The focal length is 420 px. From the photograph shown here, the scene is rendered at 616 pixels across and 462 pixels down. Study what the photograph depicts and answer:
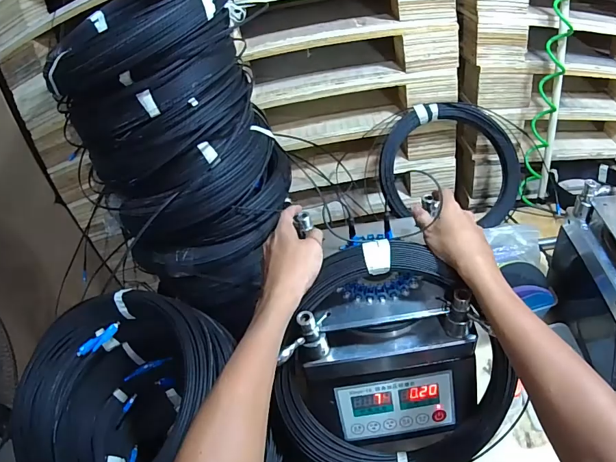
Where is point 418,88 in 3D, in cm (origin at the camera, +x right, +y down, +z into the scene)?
(23.3, -32.3, 87.7)

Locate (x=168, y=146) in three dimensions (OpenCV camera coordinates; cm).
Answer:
(-21.2, -13.1, 60.5)

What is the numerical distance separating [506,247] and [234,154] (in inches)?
19.58

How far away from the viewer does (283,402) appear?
46.8 cm

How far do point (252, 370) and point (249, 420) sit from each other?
0.154 ft

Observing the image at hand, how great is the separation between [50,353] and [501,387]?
0.58 m

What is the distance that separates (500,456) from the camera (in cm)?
53.7

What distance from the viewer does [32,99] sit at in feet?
2.72

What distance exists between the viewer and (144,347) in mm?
565

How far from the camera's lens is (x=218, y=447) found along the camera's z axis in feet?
0.93

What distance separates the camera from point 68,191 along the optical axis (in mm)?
996

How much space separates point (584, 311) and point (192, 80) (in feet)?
2.34

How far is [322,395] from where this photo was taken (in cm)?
50.5

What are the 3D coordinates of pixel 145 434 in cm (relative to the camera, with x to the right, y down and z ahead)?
(-27.8, 31.5, 59.1)

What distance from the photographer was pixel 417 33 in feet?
2.59

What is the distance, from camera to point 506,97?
0.86 meters
